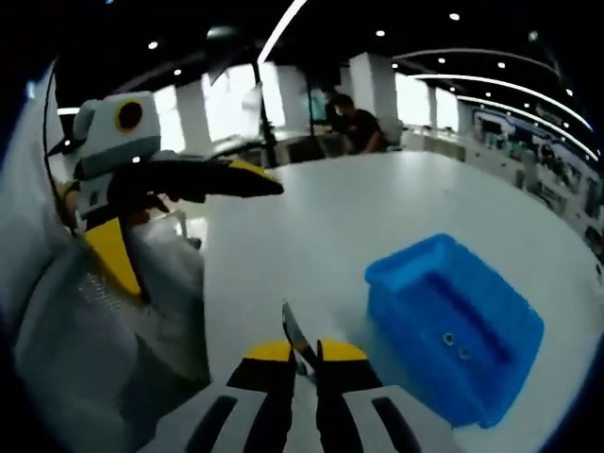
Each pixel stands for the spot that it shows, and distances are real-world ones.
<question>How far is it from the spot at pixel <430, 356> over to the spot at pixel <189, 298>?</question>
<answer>9.8 inches</answer>
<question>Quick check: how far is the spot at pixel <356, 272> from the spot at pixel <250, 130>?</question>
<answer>30.0 inches</answer>
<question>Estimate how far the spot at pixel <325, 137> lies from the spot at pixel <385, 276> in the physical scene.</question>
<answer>83.8 inches</answer>
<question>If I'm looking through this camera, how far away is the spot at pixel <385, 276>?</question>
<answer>6.8 inches</answer>
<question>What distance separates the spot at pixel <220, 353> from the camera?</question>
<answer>6.2 inches</answer>
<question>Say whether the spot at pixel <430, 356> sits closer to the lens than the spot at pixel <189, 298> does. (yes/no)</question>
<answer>yes</answer>
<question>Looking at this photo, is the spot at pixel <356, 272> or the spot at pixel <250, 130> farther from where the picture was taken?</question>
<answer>the spot at pixel <250, 130></answer>
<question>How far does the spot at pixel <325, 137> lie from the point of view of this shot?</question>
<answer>76.7 inches</answer>
